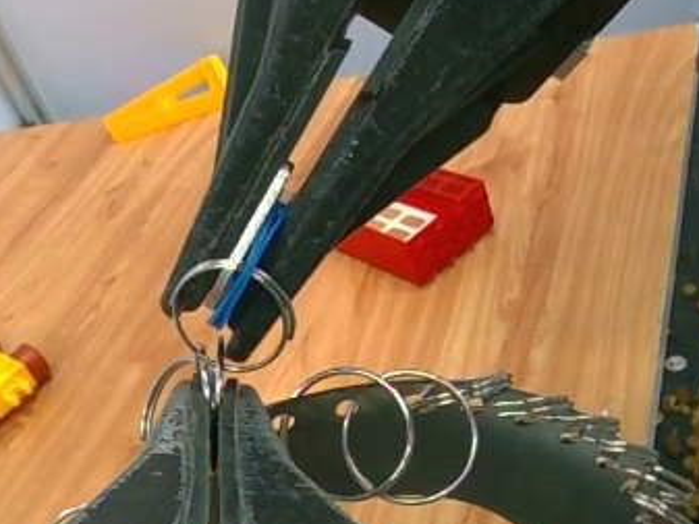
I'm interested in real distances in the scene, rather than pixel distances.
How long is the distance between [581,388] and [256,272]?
0.33 metres

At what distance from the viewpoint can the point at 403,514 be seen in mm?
398

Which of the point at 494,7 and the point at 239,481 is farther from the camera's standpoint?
the point at 494,7

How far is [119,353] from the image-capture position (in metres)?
0.56

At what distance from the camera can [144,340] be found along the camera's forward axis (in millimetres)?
559

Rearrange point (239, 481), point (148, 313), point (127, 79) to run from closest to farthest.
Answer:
point (239, 481) → point (148, 313) → point (127, 79)

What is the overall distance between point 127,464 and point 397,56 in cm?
39.6

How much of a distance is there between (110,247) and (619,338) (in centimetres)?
38.3

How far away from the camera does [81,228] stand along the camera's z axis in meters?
0.71

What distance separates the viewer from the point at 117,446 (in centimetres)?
48.9

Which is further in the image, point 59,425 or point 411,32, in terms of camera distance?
point 59,425

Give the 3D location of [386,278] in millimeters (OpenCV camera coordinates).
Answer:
(20, 10, 539)

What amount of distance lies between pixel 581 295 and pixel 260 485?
0.40 m

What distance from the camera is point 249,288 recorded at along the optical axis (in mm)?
133

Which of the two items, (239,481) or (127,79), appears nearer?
(239,481)

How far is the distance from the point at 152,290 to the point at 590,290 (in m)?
0.29

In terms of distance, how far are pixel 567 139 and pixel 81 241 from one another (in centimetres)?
36.6

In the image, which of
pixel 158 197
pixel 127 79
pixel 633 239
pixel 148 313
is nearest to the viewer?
pixel 633 239

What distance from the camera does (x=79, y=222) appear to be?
28.27 inches

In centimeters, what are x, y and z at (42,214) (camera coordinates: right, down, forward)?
(-26.6, -4.2, 75.1)

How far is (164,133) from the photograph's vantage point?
802mm

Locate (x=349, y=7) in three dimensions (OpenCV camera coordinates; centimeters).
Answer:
(0.0, -3.5, 12.5)

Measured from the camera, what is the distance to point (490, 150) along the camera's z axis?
615mm
